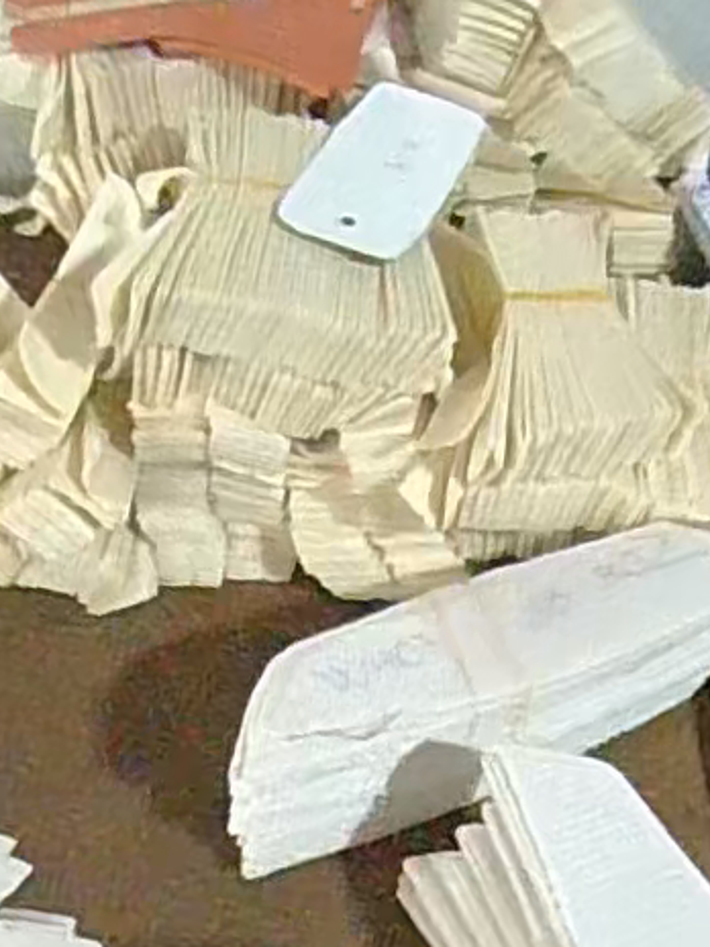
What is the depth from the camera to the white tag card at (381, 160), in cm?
47.7
